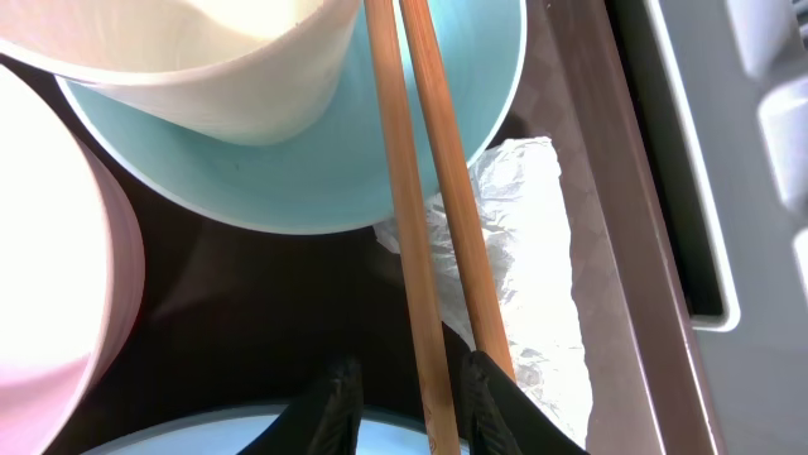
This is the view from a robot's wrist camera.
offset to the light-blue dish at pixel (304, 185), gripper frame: Left 34 millimeters / up 25 millimeters / forward 59 millimeters.
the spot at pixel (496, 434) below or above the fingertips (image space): Below.
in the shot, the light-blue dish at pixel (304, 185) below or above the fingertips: Above.
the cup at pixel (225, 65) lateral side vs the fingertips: Left.
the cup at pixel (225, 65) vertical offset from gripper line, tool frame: Up 67 millimeters.
